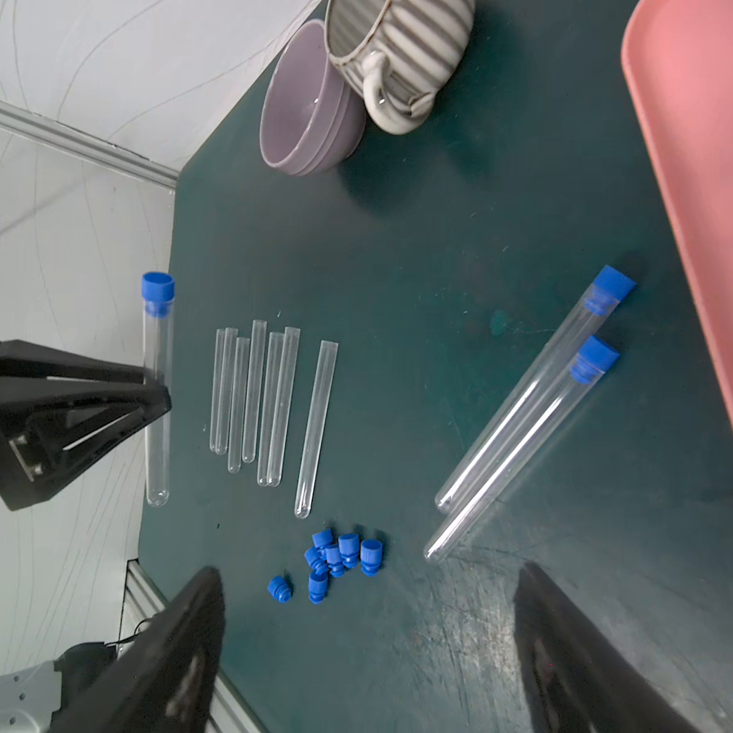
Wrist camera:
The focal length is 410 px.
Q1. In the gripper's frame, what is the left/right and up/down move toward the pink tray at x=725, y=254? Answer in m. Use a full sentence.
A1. The sideways and vertical offset from the gripper's axis to the pink tray at x=725, y=254 is 0.151 m to the right and 0.047 m up.

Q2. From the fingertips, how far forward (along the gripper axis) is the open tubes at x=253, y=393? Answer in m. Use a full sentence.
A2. Along the tool axis, the open tubes at x=253, y=393 sits beyond the tool tip by 0.350 m.

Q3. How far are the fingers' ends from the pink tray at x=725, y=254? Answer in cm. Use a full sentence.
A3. The gap between the jaw tips and the pink tray at x=725, y=254 is about 19.3 cm.

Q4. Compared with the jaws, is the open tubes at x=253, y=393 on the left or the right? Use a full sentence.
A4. With respect to the fingers, the open tubes at x=253, y=393 is located on the left.

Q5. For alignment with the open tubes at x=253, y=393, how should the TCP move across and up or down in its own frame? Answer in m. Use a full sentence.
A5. The alignment correction needed for the open tubes at x=253, y=393 in the tool frame is 0.129 m to the left and 0.162 m down.

